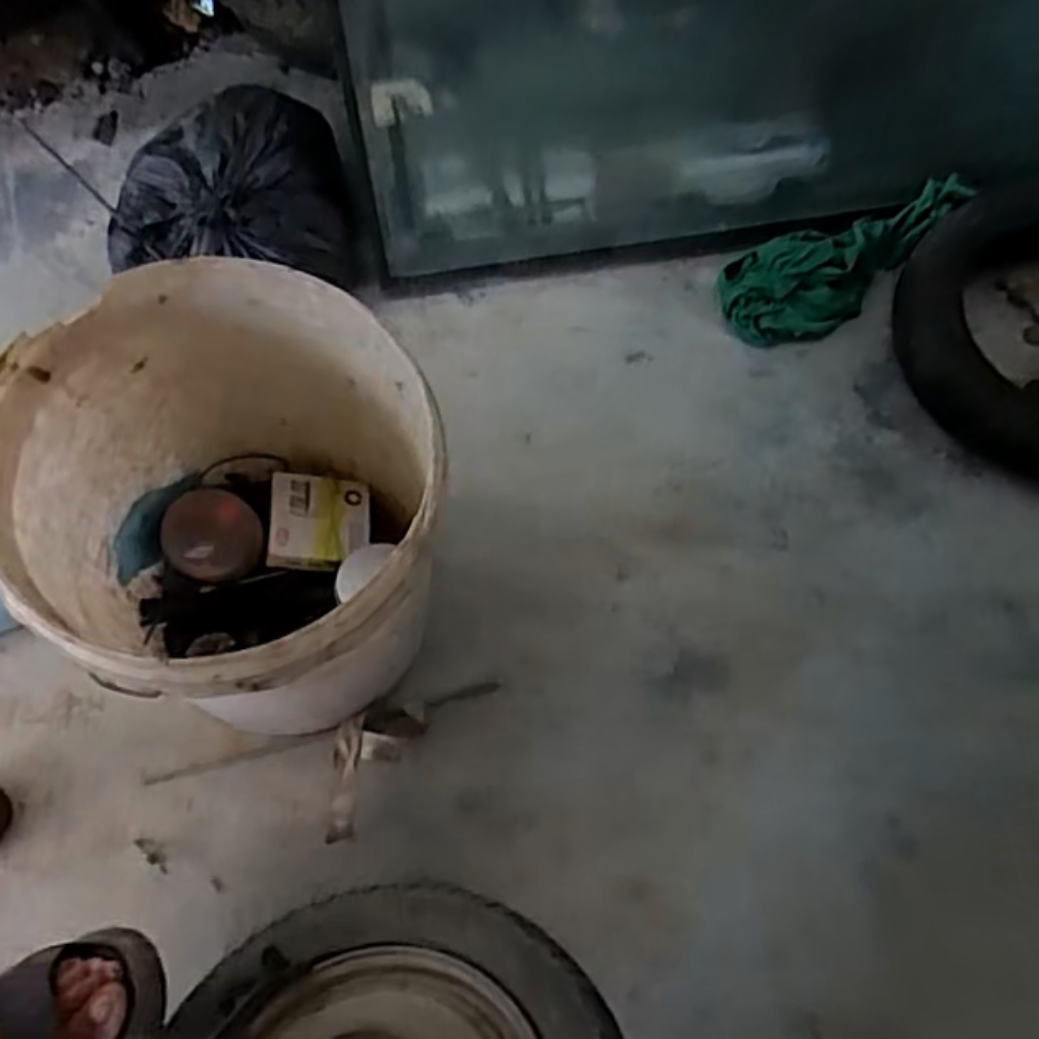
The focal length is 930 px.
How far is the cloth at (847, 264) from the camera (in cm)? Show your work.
Edges: (716, 293), (974, 195)
Physical size ≈ 32.5 cm
Size in pixels = sqrt((974 - 716)^2 + (293 - 195)^2) = 276 px
Depth = focal length * physical size / size in pixels = 930 * 32.5 / 276 = 109.5 cm
